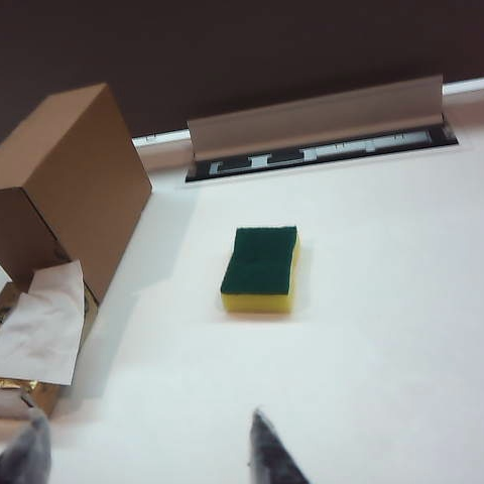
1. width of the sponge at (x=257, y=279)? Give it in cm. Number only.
6.8
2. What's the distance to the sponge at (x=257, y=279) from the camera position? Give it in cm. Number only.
46.3
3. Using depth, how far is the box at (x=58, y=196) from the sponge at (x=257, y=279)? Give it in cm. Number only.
22.2
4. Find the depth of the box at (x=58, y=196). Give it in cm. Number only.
47.7
